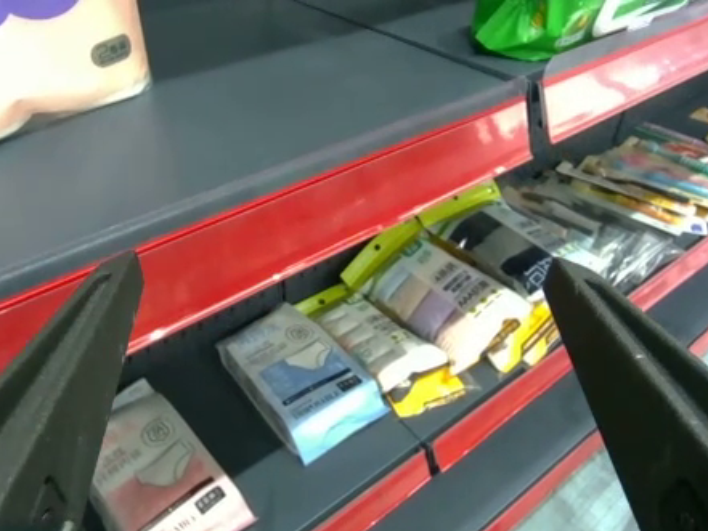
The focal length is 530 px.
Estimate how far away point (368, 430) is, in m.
0.631
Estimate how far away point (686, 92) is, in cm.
121.6
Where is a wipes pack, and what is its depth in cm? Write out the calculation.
Position in the image: (310, 387)
Endpoints: (261, 410), (340, 348)
Span in the image = sqrt((340 - 261)^2 + (410 - 348)^2) = 100 px
Physical span ≈ 12.7 cm
Distance from the camera = focal length * physical span / span in the image = 530 * 12.7 / 100 = 67.3 cm
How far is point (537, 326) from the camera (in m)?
0.688
